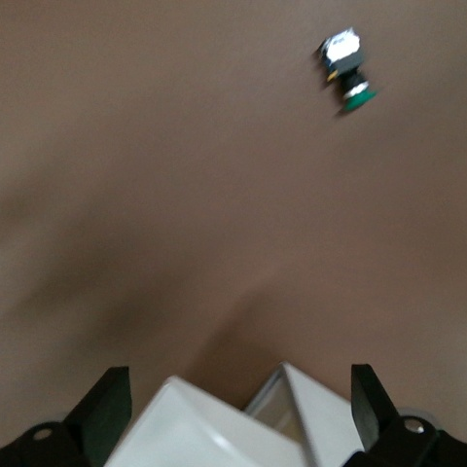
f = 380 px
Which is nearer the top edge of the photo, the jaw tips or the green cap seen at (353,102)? the green cap seen at (353,102)
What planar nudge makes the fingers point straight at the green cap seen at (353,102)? right 0.11 m and up 0.18 m
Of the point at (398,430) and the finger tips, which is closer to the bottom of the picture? the point at (398,430)
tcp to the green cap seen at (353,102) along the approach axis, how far roughly 0.28 m
